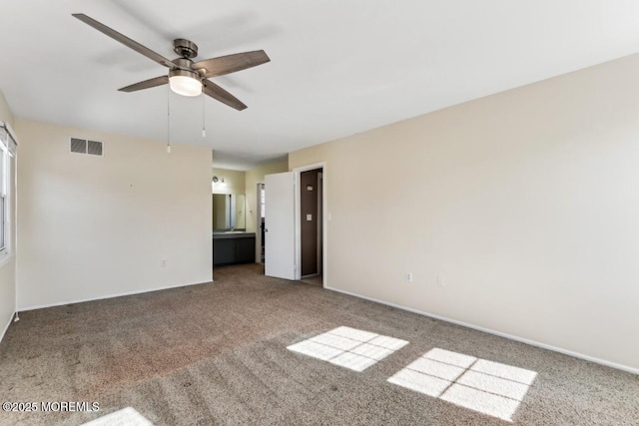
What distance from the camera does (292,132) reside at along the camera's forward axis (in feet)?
14.2

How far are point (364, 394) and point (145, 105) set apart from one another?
3494 millimetres

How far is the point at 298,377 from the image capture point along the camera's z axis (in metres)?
2.21

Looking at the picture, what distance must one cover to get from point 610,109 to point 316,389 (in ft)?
10.3

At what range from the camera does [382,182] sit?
13.3 ft

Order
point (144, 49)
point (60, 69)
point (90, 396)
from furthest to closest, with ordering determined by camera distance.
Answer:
point (60, 69) → point (90, 396) → point (144, 49)

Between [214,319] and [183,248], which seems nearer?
[214,319]

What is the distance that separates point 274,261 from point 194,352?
3203 mm

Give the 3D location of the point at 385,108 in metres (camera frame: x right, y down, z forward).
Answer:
(0.75, -1.19, 3.37)

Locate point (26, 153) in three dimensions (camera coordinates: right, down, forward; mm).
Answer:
(-3725, -762, 3773)

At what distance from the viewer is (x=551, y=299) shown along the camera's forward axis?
2645 millimetres

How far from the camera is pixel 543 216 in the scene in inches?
105

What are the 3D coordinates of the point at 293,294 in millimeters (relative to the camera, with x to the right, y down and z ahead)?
(-402, 1245, 4516)

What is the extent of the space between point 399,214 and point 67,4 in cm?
350

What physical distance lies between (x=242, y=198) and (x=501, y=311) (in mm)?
6460

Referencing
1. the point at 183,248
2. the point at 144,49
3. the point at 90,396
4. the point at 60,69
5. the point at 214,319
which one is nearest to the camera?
the point at 144,49

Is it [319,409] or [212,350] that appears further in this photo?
[212,350]

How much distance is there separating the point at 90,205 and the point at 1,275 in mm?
1471

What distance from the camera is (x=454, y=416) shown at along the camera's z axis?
179 cm

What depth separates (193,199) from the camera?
518 centimetres

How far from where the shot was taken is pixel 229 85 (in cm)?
274

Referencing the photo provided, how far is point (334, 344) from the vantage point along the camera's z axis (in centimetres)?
278

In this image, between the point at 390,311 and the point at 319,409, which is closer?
the point at 319,409
